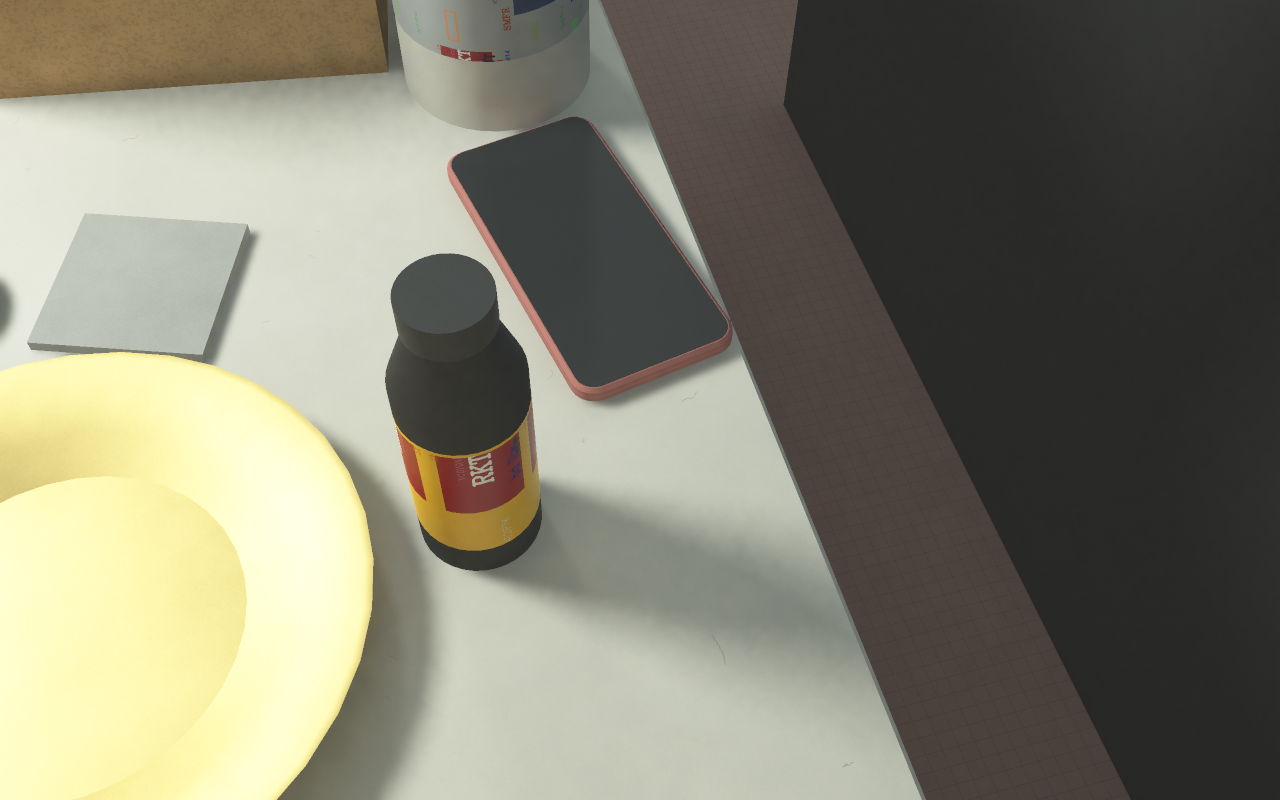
Depth check: which is nearer the camera, the phone at (x=588, y=258) or the point at (x=462, y=487)? -> point at (x=462, y=487)
So how far away from us is the tile at (x=141, y=287) in this picture? Use millimeters. No need to be exact. Digits only. -> 521
What's the depth of the point at (x=186, y=578) in this frame? Use millimeters. No need to be exact. Digits only. -> 445
For the point at (x=896, y=398) and the point at (x=24, y=410), which is farther from the camera? -> point at (x=896, y=398)
Tell me if the point at (x=690, y=184) is beyond 2000 mm from the camera. Return a boolean. -> False
